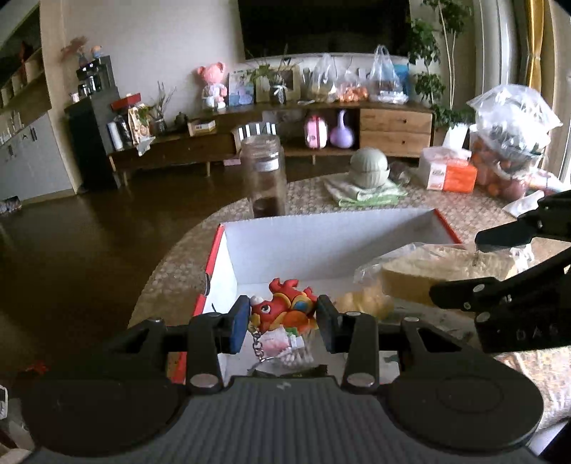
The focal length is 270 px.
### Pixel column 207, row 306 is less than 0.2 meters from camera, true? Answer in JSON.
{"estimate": false}

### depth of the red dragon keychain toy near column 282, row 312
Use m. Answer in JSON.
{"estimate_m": 0.15}

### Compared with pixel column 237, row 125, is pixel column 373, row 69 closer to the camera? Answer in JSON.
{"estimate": true}

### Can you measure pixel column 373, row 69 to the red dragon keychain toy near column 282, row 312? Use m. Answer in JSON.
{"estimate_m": 1.85}

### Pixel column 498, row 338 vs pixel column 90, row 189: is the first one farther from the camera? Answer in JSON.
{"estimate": false}

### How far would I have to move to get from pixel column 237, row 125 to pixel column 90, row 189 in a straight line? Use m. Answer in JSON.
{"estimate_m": 1.68}

